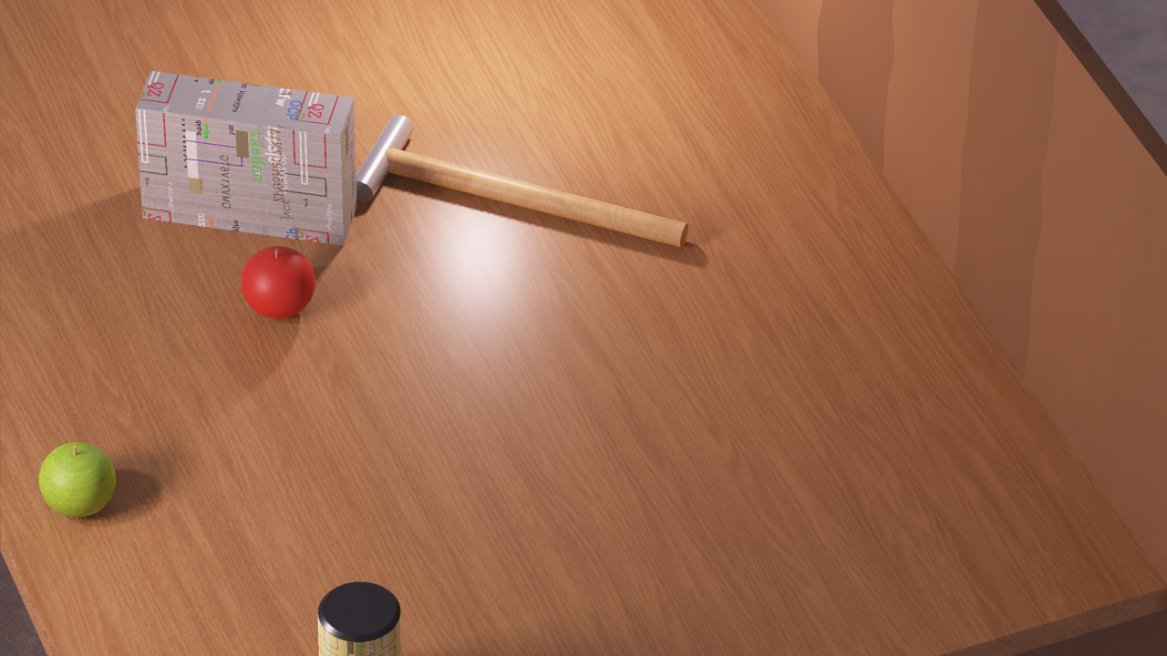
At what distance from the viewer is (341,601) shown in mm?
4295

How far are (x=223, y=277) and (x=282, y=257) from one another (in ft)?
0.332

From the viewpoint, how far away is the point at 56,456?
4.493 metres

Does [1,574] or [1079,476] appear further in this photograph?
[1,574]

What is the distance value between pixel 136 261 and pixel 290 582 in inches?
18.70

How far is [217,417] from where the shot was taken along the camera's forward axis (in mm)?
4624

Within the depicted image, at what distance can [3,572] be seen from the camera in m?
5.403

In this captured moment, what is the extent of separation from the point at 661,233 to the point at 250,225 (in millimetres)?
412

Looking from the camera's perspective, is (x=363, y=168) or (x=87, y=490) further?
(x=363, y=168)

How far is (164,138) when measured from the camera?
15.590ft

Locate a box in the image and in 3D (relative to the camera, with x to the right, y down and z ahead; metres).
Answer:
(247, 158), at (-0.332, -0.168, 4.749)

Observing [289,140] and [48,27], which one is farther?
[48,27]

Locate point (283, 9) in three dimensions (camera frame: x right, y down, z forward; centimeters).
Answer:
(-31.7, -33.7, 507.7)

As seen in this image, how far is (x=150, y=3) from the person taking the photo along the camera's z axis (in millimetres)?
5082

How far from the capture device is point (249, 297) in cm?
469.7

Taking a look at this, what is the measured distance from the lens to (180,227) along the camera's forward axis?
189.91 inches

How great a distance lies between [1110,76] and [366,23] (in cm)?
101.3

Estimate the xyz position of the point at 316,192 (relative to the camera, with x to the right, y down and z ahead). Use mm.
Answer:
(-264, -134, 4763)
